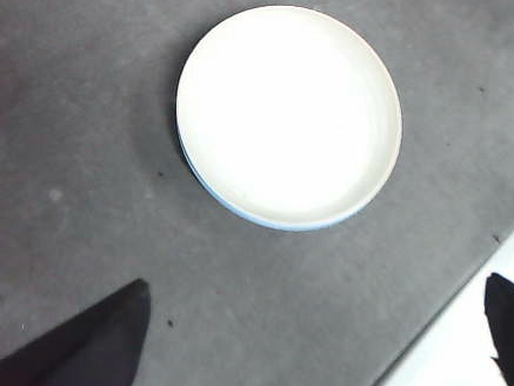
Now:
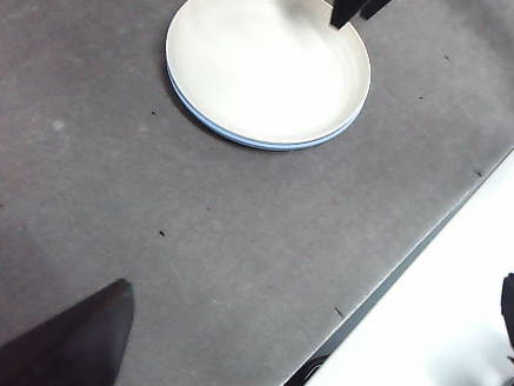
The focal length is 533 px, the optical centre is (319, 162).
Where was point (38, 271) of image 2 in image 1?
hidden
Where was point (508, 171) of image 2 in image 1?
out of view
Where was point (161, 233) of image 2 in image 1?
[170, 323]
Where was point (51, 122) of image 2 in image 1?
[47, 191]
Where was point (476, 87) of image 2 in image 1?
[508, 128]
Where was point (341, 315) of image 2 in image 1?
out of view
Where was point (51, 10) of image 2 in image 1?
[38, 32]
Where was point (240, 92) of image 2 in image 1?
[256, 148]
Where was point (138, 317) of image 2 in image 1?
out of view
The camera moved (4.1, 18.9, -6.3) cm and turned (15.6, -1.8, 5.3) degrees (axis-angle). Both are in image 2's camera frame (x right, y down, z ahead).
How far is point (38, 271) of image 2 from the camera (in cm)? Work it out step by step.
In image 1: hidden, so can't triangulate
Estimated depth ≈ 39.9 cm
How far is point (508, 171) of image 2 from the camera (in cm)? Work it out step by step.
In image 1: out of view, so can't triangulate
Estimated depth ≈ 56.7 cm
